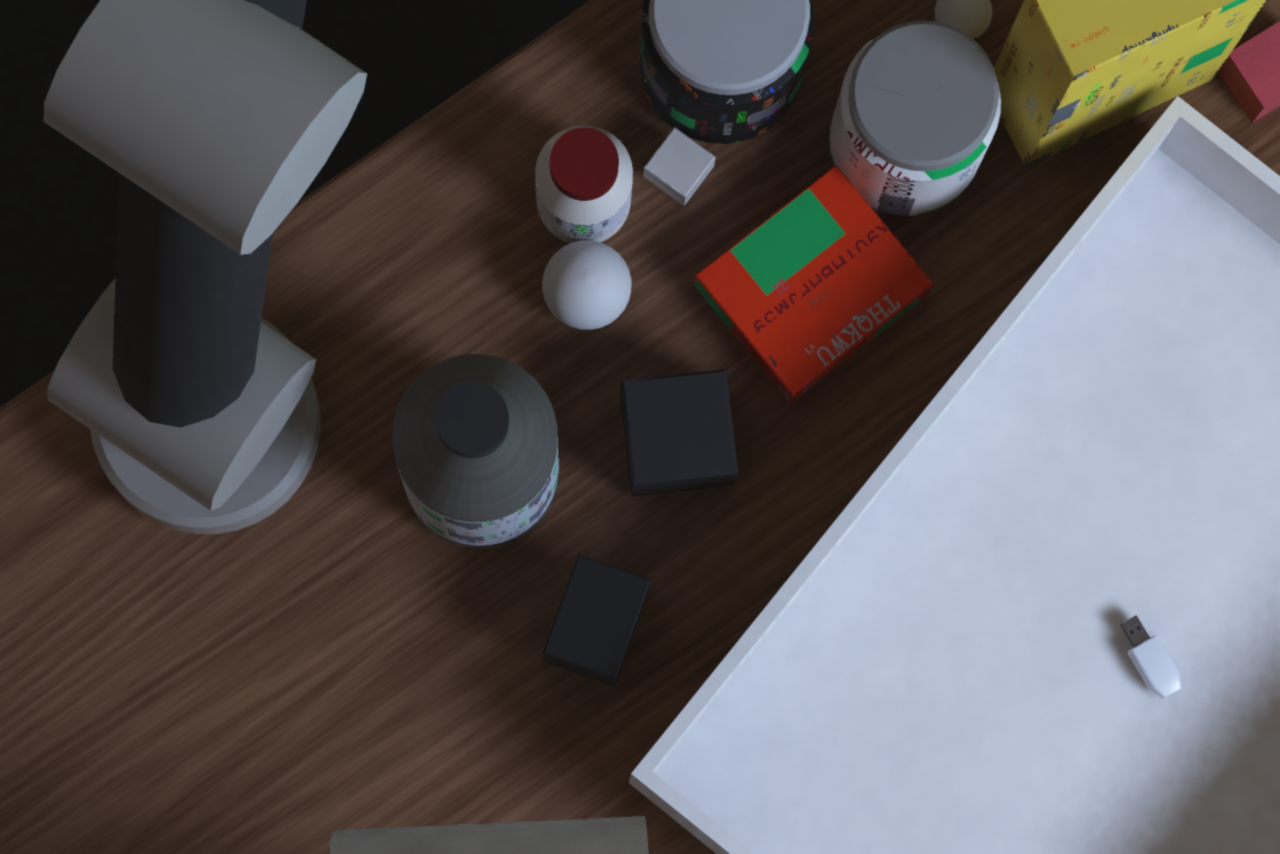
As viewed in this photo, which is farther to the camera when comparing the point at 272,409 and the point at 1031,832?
the point at 1031,832

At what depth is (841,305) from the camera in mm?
1940

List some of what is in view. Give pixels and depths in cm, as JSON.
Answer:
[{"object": "bottle", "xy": [583, 184], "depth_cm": 188.3}, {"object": "ball", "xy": [965, 15], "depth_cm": 196.0}]

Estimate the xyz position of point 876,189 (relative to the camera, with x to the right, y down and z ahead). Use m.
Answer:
(0.104, -0.105, 1.926)

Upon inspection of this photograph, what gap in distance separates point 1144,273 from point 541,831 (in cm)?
57.6

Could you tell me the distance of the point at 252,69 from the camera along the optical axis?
4.839 ft

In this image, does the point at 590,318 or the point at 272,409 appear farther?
the point at 590,318

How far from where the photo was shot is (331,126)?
151.1cm

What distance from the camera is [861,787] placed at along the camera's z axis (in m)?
1.94

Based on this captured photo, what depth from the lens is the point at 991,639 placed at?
194.5 centimetres

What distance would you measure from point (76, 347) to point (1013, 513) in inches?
17.22

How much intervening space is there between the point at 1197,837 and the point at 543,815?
0.952 feet

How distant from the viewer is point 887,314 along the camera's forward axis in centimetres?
194.0

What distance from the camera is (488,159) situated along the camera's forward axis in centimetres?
197.3

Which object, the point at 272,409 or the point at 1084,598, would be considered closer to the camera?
the point at 272,409

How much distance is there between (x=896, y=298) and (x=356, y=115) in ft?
2.52

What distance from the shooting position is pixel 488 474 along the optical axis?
1805mm

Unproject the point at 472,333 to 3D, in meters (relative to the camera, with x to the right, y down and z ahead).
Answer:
(-0.075, -0.042, 1.962)
